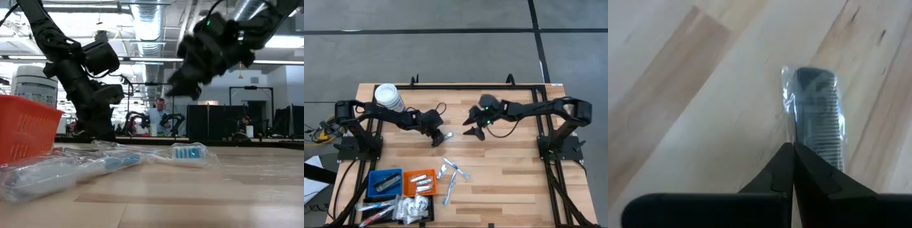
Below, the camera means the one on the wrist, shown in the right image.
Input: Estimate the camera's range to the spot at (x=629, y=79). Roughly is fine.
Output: About 11cm
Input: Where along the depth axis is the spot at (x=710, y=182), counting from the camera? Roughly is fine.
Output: About 11cm
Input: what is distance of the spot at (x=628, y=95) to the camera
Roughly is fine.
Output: About 11cm
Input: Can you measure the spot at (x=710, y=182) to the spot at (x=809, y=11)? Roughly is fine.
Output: About 13cm
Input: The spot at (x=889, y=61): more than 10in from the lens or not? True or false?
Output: False
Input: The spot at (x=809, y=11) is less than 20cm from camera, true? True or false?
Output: True
